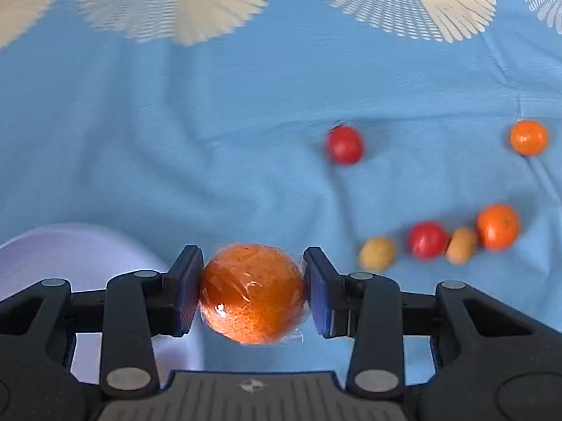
Prompt: Would shifting the cherry tomato @ (345, 144) to the left, in the camera's view, reduce its clearance from the small orange fruit @ (461, 244)?
Response: no

Prompt: If the mandarin @ (498, 225) were nudged slightly to the right in the image, would the gap between it and the cherry tomato @ (345, 144) in the photo shrink?
Response: no

Prompt: If this photo were rotated 90 degrees clockwise, would the mandarin @ (498, 225) end up nearer the bottom or top?
Response: bottom

Prompt: Is pulling the small orange fruit @ (461, 244) to the left in the photo a way to move it away from the yellow fruit @ (376, 253)?
Response: no

